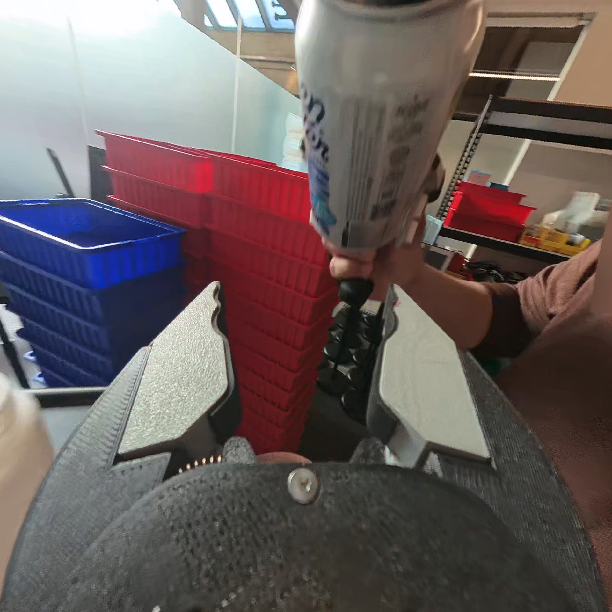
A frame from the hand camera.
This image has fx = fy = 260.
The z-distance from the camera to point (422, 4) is 7.1 cm.
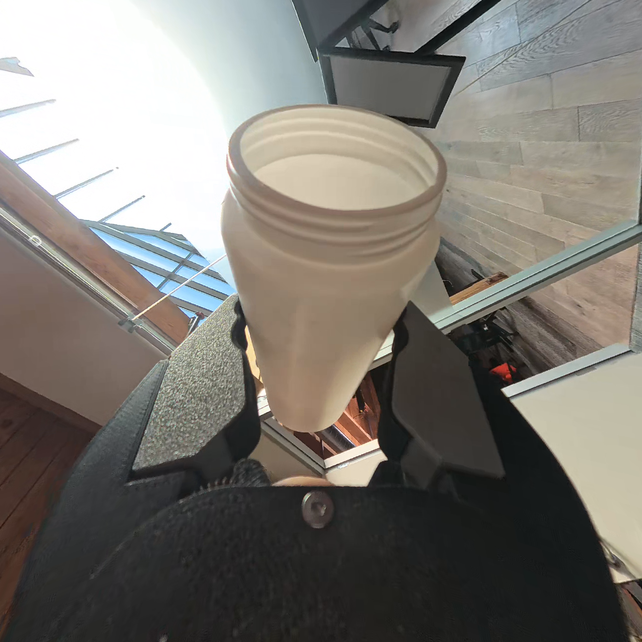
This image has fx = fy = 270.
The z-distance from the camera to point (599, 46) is 109.6 cm.
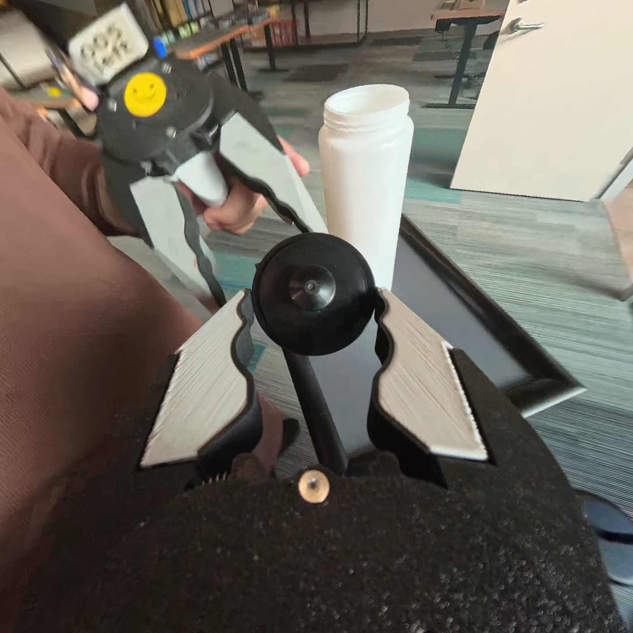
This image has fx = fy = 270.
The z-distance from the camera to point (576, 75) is 143.9 cm.
